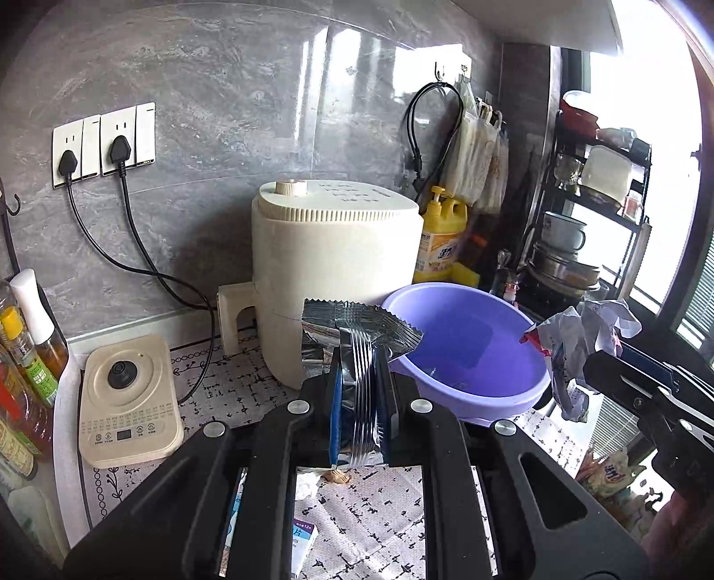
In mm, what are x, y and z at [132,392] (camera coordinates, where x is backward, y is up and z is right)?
(-267, -149, -312)

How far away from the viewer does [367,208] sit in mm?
272

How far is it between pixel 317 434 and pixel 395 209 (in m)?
0.252

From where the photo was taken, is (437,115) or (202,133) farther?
(437,115)

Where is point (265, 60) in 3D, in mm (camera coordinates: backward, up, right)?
(-295, 344, -138)

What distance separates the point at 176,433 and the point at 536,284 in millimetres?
810

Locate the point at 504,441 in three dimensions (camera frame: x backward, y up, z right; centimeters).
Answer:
(-5.8, -4.3, 4.0)

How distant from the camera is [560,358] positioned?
0.126 metres

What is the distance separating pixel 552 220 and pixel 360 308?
728 mm

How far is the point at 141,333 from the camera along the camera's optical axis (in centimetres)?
35.8

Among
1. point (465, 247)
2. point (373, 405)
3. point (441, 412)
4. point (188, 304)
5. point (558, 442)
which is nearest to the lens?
point (441, 412)

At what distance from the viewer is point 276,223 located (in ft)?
0.824

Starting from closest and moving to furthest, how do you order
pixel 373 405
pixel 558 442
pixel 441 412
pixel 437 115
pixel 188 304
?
pixel 441 412 < pixel 373 405 < pixel 558 442 < pixel 188 304 < pixel 437 115

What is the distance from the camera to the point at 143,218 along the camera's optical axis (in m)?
0.306

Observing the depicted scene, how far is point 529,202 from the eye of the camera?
0.641 m

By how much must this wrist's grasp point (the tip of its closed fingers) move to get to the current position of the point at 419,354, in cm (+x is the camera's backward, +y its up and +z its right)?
(-24.1, -6.2, 9.0)

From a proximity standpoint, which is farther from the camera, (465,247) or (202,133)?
(465,247)

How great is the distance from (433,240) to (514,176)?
1.133ft

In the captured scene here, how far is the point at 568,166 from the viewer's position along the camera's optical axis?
1.670 ft

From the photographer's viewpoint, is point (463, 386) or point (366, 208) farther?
point (463, 386)

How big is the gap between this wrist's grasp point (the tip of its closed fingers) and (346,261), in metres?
0.154

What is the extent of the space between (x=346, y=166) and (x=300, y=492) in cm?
50.9

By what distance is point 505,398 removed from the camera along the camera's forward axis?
0.182 meters

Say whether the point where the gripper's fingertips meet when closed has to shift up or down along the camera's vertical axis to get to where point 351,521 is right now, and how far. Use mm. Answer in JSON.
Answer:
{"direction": "down", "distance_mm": 215}

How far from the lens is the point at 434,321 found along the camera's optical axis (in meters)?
0.357

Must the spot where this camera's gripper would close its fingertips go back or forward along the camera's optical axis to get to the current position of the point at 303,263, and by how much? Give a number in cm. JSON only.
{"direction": "forward", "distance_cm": 13.4}

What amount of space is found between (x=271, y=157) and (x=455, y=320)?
0.372 metres
